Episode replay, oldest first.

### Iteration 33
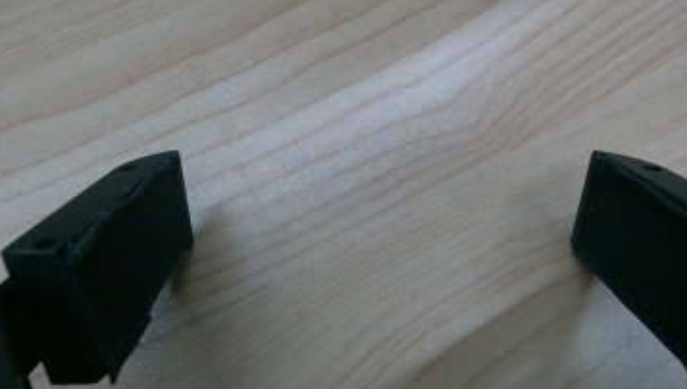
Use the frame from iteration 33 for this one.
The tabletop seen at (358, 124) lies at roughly 4.3 inches from the camera.

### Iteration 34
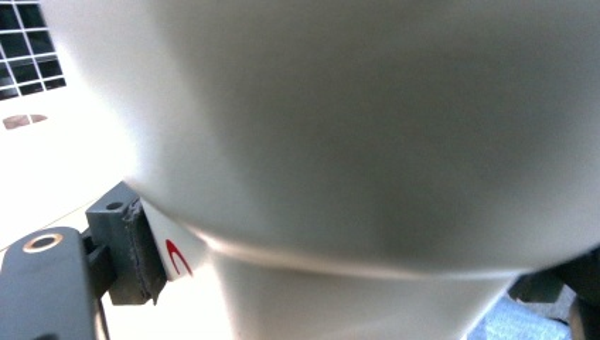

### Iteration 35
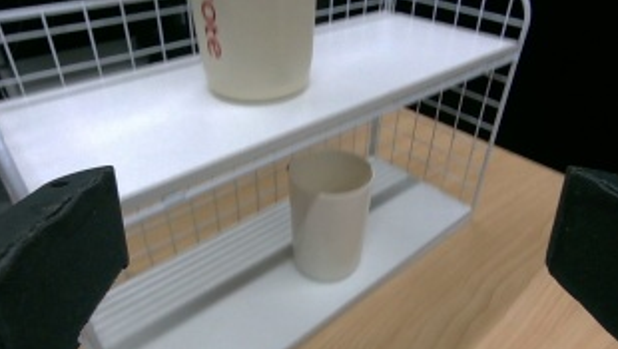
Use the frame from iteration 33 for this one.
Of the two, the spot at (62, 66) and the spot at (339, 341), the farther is the spot at (62, 66).
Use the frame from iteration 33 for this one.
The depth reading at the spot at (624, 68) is 4.6 inches.
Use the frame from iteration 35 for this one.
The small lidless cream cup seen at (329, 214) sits 13.6 inches from the camera.
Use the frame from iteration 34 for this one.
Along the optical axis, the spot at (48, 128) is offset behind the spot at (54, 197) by 3.6 inches.
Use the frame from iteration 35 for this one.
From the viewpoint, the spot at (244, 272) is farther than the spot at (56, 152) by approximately 6.7 inches.
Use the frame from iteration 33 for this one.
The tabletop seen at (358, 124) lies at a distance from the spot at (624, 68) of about 3.1 inches.
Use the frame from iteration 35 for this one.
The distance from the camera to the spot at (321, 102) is 10.9 inches.
